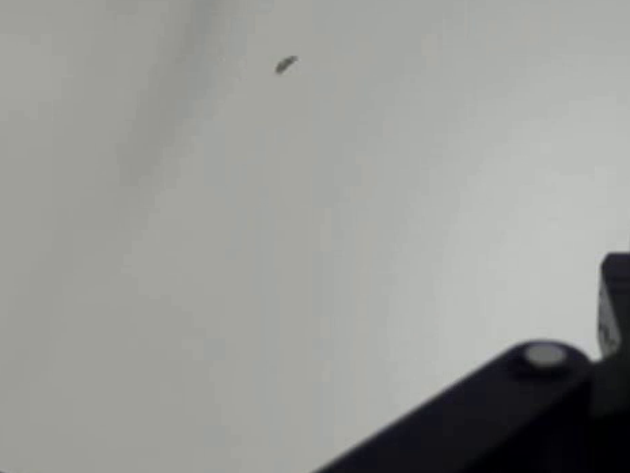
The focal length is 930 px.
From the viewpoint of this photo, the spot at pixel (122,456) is 386 millimeters away.
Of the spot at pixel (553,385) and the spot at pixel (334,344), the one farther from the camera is the spot at pixel (334,344).
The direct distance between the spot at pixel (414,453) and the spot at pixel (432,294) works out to 216 millimeters.
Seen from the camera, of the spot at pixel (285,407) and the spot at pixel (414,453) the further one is the spot at pixel (285,407).
